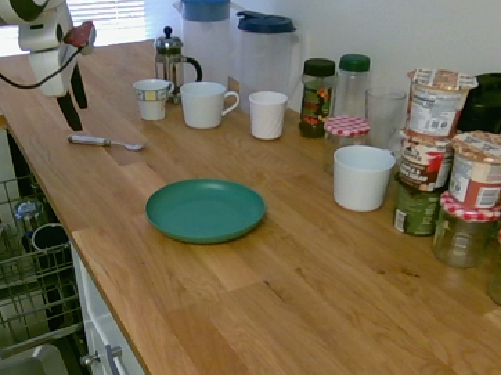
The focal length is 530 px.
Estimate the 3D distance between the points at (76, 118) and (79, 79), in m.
0.097
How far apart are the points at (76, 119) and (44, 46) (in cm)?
15.9
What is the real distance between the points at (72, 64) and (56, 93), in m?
0.101
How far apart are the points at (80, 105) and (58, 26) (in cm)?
21.5
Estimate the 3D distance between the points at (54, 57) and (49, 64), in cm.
1.5
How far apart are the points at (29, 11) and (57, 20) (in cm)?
9.0
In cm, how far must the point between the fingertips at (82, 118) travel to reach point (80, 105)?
4.1
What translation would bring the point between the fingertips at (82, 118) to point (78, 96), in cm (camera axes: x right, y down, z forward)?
-1.1, -4.6, 1.1
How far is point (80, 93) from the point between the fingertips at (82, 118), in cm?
5.1
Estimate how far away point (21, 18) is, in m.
0.779
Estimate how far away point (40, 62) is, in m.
0.862
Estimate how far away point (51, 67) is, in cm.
86.5
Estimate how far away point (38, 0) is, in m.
0.786
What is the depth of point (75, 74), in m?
1.017
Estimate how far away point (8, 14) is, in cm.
76.9
